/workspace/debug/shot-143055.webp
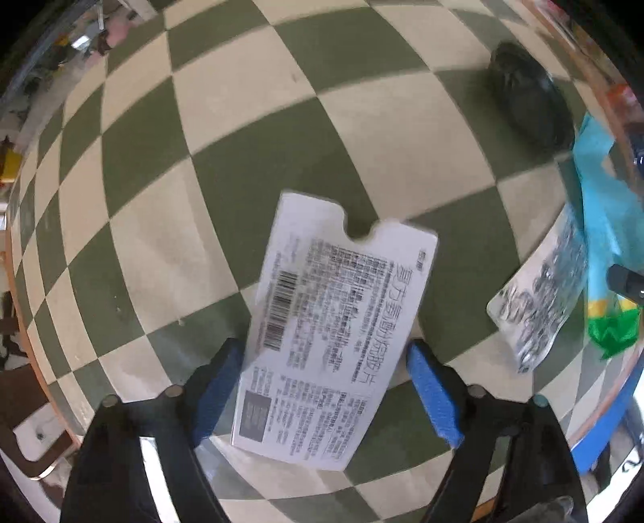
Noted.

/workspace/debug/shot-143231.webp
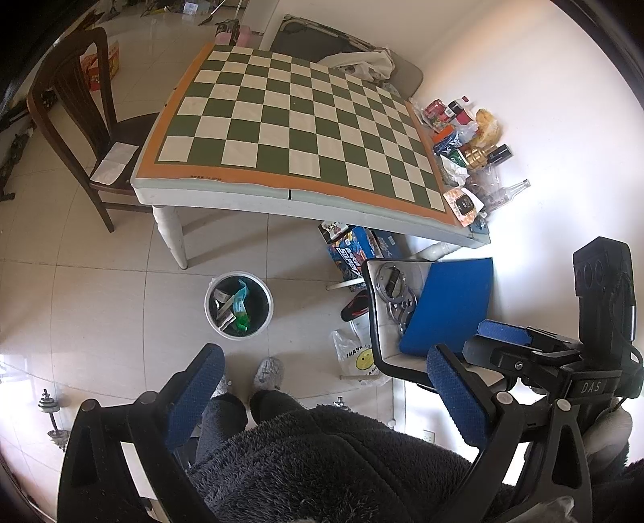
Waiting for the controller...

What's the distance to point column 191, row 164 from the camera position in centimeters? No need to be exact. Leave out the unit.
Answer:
37
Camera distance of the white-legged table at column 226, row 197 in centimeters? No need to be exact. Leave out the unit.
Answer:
45
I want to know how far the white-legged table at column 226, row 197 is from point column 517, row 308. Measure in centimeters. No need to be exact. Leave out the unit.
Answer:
102
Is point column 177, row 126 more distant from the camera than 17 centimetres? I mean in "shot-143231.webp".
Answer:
yes
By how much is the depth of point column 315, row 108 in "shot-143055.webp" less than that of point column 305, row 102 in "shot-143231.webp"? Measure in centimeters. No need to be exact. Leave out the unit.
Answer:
45
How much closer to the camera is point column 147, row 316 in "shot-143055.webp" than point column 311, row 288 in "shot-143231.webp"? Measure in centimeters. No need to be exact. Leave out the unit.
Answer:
114
